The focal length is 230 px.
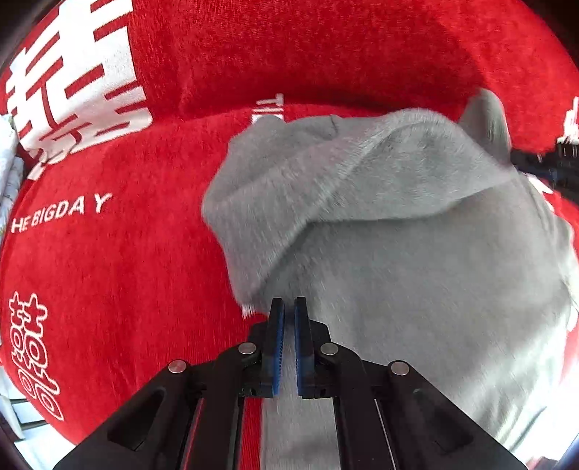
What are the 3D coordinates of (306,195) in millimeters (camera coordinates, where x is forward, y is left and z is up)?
(130, -10, 23)

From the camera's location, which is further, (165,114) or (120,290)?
(165,114)

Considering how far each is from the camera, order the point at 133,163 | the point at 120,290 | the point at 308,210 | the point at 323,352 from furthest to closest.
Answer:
the point at 133,163 → the point at 120,290 → the point at 308,210 → the point at 323,352

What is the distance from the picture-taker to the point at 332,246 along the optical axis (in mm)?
163

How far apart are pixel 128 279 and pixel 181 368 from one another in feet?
0.539

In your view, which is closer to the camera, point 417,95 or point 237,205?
point 237,205

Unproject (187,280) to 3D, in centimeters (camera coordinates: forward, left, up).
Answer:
(16.9, 8.4, -3.7)

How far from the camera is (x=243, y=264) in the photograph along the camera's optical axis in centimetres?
13.6

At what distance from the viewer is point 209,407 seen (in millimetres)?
47

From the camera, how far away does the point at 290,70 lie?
0.706ft

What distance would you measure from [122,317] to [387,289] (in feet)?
0.782

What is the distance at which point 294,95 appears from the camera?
10.02 inches

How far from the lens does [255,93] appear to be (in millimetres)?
252

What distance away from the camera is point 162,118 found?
25.6 cm

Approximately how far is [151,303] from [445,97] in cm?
40.6

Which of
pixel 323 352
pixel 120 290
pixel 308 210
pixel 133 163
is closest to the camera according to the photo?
pixel 323 352

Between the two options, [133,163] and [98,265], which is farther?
[133,163]

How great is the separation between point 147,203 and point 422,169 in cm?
25.8

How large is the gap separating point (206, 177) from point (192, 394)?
194 millimetres

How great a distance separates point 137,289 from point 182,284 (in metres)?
0.055

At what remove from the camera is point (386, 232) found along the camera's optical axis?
17.2cm

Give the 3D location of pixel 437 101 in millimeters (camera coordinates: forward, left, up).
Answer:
(211, -194, 180)

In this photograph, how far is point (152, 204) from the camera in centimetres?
20.5
